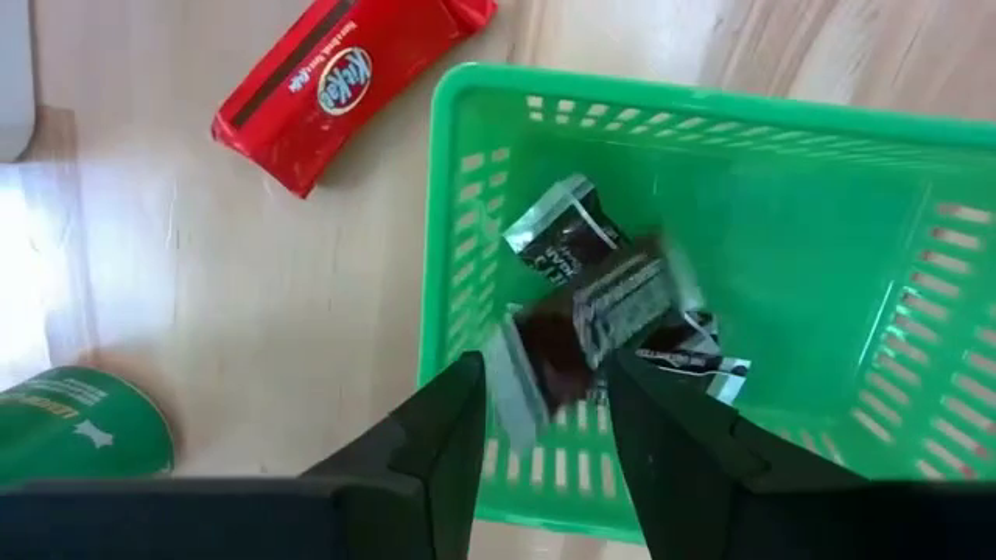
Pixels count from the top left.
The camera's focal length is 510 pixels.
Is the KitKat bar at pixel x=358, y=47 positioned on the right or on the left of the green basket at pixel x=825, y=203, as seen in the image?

Left.

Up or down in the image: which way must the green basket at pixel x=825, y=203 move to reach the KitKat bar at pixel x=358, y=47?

Up.

